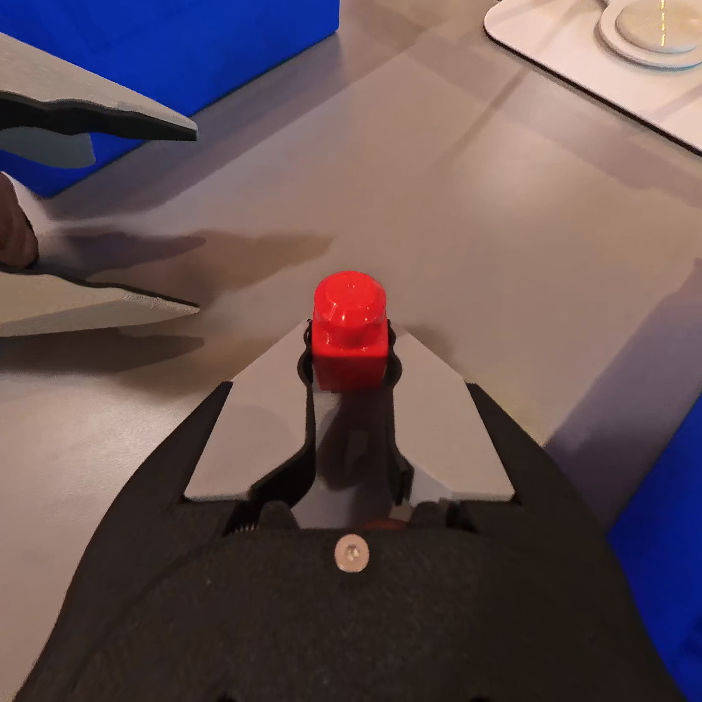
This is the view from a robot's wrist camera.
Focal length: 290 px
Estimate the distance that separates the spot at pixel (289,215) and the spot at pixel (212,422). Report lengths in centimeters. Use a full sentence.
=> The spot at pixel (289,215) and the spot at pixel (212,422) sit about 15.6 cm from each other.
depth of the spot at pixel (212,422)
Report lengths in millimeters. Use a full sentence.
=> The camera is separated from the spot at pixel (212,422) by 79 mm.
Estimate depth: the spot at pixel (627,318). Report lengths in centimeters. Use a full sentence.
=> From the lens, the spot at pixel (627,318) is about 16.5 cm away.
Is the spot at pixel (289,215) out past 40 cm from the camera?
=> nope
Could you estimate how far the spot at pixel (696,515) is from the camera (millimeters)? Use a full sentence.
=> The spot at pixel (696,515) lies at roughly 104 mm from the camera.
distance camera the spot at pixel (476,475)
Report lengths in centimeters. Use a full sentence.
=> The spot at pixel (476,475) lies at roughly 6.6 cm from the camera.
